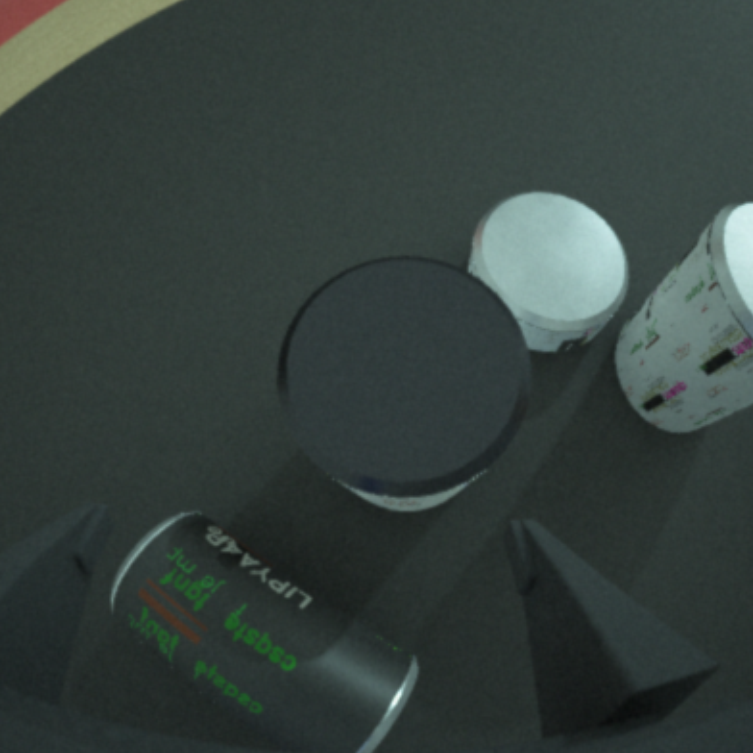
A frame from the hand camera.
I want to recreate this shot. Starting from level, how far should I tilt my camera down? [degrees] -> 71 deg
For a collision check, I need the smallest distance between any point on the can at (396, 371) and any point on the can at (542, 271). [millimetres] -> 35 millimetres
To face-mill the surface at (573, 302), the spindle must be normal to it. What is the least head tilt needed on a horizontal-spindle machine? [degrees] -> 90 deg
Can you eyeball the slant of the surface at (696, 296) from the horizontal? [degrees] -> 90 deg
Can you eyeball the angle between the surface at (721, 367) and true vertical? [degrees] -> 0 deg
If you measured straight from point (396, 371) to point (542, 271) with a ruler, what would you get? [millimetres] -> 128 millimetres
